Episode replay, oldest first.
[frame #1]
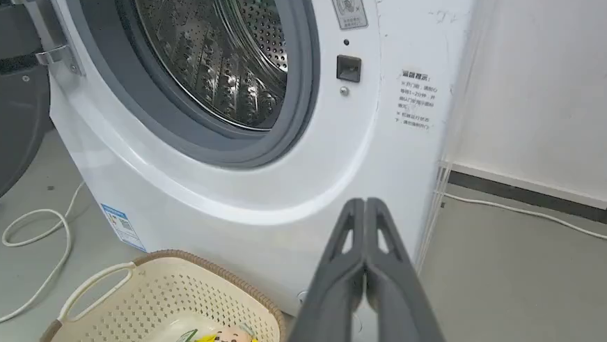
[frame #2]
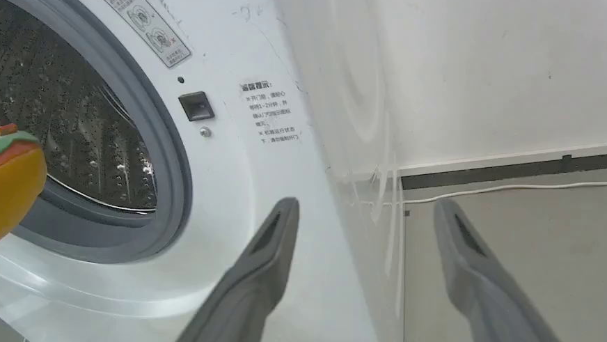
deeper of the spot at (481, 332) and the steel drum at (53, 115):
The steel drum at (53, 115).
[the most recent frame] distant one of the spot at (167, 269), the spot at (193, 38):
The spot at (167, 269).
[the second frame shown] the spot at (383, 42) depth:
0.707 m.
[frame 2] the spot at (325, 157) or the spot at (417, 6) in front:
The spot at (325, 157).
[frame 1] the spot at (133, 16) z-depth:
0.514 m.
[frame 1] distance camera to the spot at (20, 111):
0.496 m.
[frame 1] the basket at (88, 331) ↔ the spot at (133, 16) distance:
0.456 m.
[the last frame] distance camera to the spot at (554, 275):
0.545 m.
